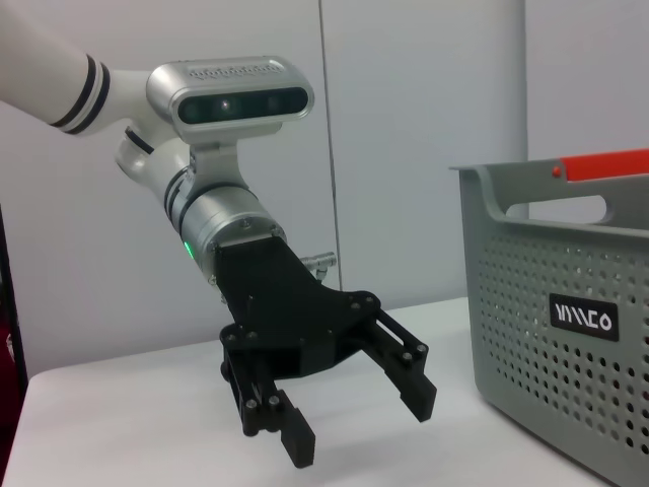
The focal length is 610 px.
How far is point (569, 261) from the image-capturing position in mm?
369

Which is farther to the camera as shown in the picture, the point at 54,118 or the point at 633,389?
the point at 54,118

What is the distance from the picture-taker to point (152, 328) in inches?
30.59

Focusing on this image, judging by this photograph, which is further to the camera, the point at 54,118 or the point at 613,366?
the point at 54,118

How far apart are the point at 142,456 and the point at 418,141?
1.820 ft

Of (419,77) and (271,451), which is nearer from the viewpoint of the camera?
(271,451)

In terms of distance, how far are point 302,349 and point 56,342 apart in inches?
20.39

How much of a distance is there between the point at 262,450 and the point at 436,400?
6.13 inches

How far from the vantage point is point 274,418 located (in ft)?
1.022

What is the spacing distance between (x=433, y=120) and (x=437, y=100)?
0.026 meters

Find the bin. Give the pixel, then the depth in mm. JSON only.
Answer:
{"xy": [568, 325], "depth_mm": 377}

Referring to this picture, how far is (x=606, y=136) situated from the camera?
69.0cm

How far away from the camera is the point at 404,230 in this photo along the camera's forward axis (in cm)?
86.3

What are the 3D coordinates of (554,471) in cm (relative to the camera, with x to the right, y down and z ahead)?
(14.2, 14.3, 39.3)

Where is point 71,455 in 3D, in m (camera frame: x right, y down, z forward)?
(-0.198, 0.160, 0.473)

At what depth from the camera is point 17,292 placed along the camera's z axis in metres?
0.733

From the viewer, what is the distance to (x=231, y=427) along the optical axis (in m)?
0.498

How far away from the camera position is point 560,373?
391 mm
